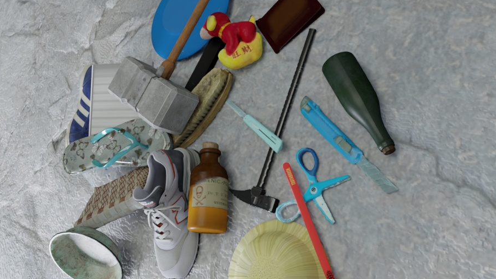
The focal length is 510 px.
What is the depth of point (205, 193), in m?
0.854
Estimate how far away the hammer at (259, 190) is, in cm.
87.3
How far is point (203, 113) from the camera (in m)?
0.955
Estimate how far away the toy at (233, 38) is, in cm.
96.3
